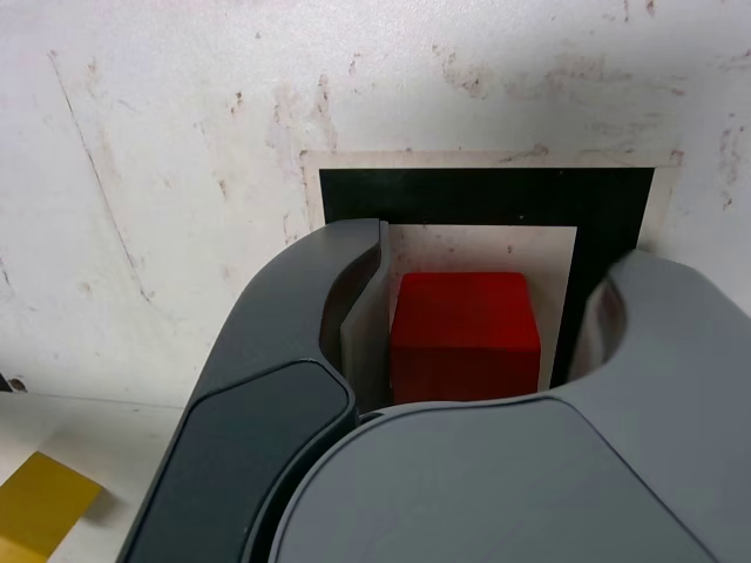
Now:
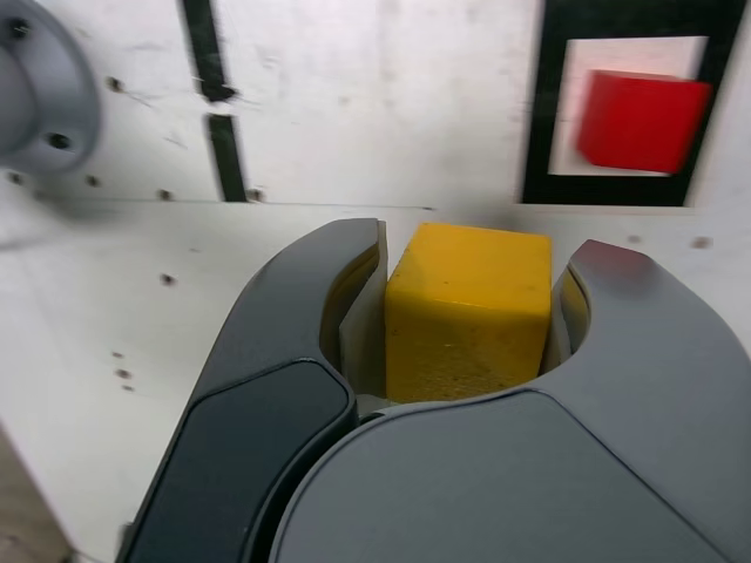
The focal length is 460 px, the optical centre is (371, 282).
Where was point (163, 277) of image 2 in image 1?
out of view
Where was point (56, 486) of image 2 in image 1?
out of view
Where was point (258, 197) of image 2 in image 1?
[20, 385]
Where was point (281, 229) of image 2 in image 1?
[60, 421]
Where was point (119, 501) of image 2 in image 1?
out of view
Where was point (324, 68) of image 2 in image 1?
[46, 250]
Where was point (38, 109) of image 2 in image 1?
out of view
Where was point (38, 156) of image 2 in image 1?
out of view
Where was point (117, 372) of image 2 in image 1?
out of view
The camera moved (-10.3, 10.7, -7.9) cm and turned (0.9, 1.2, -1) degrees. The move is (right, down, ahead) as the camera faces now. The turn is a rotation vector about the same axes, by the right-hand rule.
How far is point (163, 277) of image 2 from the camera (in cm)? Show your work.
Match in image 1: out of view, so can't triangulate
Estimated depth ≈ 33.8 cm
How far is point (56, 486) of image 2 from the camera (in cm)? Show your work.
Match in image 1: out of view, so can't triangulate
Estimated depth ≈ 49.0 cm
